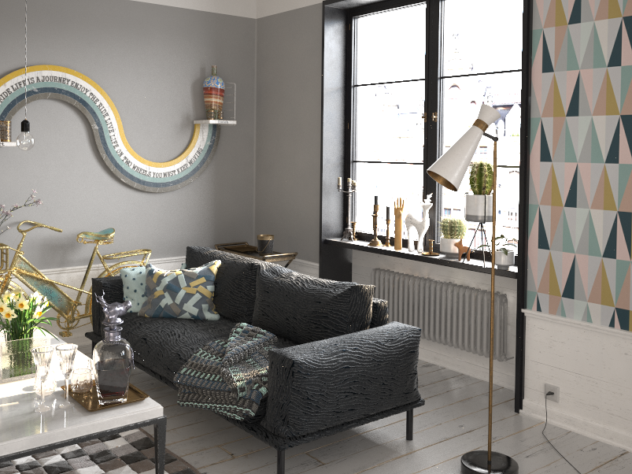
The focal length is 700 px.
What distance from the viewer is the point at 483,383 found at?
461 centimetres

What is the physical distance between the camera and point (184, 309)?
4.39m

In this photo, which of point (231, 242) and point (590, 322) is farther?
point (231, 242)

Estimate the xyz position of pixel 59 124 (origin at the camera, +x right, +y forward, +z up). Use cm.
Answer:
(-187, 498, 81)

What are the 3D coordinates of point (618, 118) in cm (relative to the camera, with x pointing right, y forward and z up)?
(153, 353, 60)

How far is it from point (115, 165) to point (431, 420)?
2952 mm

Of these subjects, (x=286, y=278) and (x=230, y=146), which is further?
(x=230, y=146)

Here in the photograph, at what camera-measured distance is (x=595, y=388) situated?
3.77 metres

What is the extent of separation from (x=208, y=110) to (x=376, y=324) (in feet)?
8.42

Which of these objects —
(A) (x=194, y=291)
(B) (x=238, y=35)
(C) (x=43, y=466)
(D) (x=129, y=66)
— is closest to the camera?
(C) (x=43, y=466)

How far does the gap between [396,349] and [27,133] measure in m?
1.99

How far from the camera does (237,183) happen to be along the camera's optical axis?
6006 mm

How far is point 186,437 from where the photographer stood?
3684 mm

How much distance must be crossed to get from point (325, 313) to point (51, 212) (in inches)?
96.4

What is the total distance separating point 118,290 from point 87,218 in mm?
788

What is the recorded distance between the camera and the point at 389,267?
17.3 ft

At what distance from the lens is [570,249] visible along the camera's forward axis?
3812 mm

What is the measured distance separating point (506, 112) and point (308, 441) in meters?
39.6

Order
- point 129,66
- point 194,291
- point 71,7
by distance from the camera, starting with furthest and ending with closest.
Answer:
point 129,66
point 71,7
point 194,291

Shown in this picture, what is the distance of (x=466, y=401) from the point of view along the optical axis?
4.27 meters

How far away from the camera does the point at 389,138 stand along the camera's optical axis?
1883 inches

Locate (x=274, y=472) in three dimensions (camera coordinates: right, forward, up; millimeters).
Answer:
(-194, 3322, -1077)
